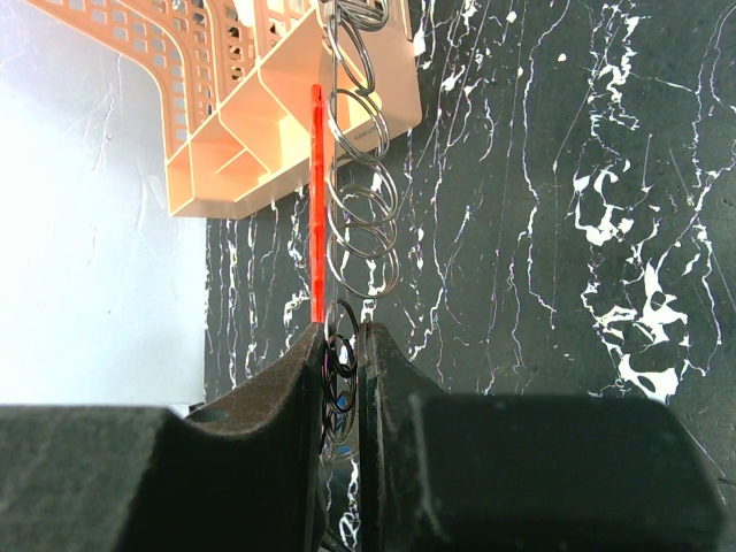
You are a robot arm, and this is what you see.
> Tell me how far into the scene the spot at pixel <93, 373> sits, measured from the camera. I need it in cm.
approx. 63.3 cm
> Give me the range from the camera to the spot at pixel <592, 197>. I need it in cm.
approx. 24.6 cm
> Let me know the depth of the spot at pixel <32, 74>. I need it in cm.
approx. 54.3 cm
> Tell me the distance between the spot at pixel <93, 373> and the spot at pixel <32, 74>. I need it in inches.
approx. 15.4 in
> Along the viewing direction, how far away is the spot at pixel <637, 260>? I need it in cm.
approx. 23.0 cm
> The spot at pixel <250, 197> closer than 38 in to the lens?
yes
